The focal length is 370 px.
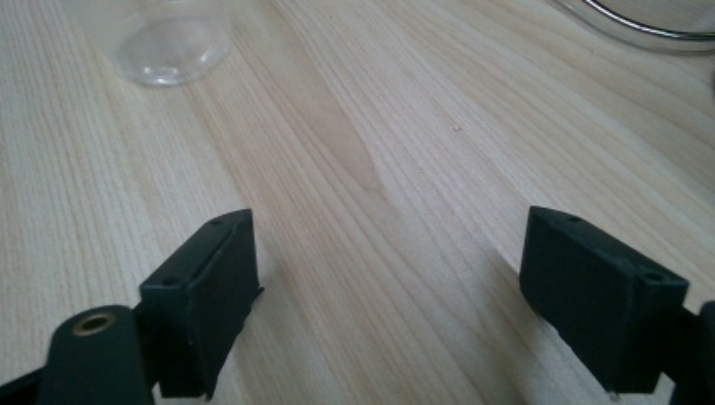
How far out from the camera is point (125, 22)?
144 millimetres

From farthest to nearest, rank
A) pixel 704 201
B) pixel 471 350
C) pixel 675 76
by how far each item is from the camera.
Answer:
pixel 675 76 → pixel 704 201 → pixel 471 350

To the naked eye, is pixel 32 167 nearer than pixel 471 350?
No

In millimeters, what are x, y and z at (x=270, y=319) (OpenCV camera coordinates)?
(-23, 31, 97)

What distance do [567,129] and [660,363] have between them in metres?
0.090

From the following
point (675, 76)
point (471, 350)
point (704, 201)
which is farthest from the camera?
point (675, 76)

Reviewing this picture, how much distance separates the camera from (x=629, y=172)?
120 mm

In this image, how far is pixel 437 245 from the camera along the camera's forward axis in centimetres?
10.8

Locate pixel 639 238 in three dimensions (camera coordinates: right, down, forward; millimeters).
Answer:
(84, 11, 108)

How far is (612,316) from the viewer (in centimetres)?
6.2

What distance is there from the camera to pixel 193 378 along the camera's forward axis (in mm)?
61

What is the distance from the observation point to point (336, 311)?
3.87 inches

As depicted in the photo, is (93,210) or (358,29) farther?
(358,29)

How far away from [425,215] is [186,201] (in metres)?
0.075

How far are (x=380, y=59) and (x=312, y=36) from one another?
3.2cm

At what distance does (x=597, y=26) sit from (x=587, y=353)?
149mm

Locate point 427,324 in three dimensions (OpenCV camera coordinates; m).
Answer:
(0.019, 0.032, 0.096)

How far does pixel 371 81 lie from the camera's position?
0.142 m

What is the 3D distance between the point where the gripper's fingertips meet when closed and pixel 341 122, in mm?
43

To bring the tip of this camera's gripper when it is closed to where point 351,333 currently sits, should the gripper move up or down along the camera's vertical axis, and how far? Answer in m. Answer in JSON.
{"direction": "down", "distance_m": 0.028}

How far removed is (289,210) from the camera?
0.373 feet

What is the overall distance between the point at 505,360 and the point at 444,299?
2.1 centimetres

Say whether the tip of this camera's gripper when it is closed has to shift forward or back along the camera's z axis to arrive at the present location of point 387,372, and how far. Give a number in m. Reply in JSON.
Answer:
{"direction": "back", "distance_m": 0.021}

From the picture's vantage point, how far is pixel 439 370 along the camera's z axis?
91 mm

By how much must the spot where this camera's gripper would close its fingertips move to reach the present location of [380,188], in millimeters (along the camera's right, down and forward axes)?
(-1, -11, 5)

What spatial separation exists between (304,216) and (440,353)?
54 mm

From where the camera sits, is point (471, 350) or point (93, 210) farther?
point (93, 210)
